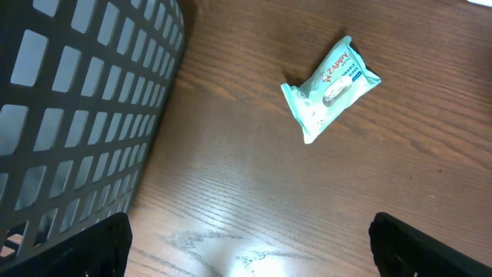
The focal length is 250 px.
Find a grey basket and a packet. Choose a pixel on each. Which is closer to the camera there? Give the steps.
Grey basket: pixel (91, 51), depth ≈ 15.6 cm
Packet: pixel (344, 79), depth ≈ 29.7 cm
Comparison: 15.6 < 29.7
Closer to the camera: grey basket
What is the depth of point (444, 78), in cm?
32.5
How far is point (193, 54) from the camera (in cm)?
34.9
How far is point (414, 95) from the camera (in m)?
0.328
